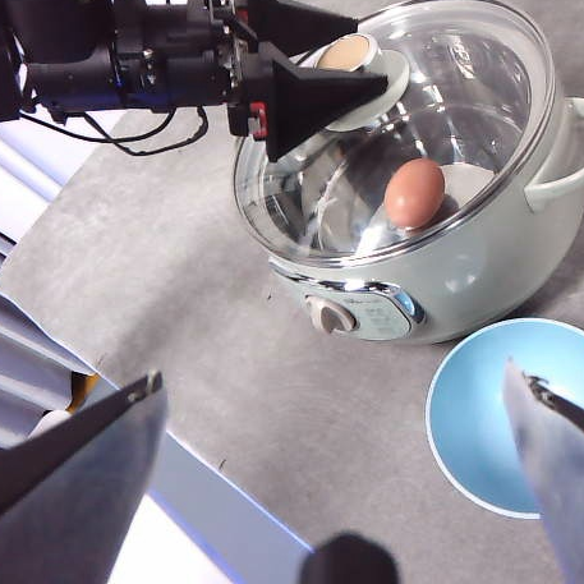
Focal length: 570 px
Width of the egg please. (in cm) Roughly is fine. Reply in plain English.
Answer: I'd say 4 centimetres.
Where along the depth axis is the lid, counting from the camera, in cm? Roughly is fine. Reply in plain English.
Answer: Roughly 47 centimetres from the viewpoint.
Compare the depth of the steamer and the egg. Which is farther? Reply in plain English.
Answer: The egg is the more distant one.
